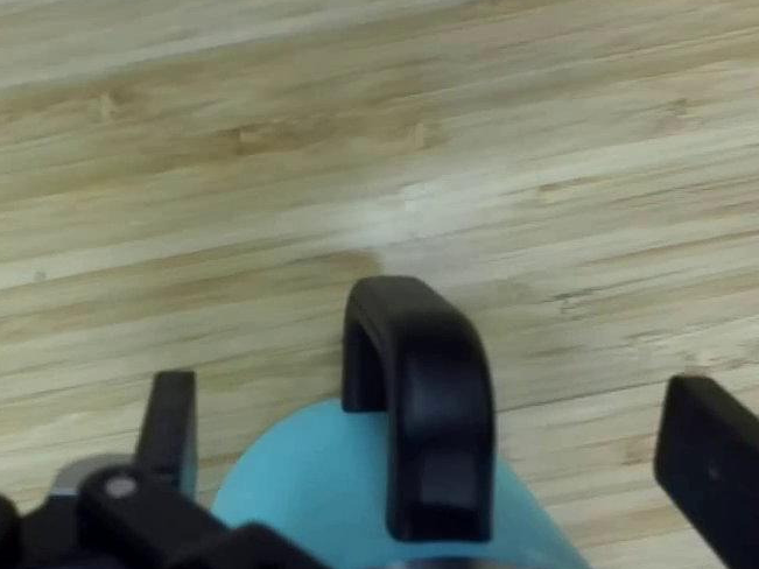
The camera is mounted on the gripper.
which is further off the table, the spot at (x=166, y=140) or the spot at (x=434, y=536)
spot at (x=434, y=536)

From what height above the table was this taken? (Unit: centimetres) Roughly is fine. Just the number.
23

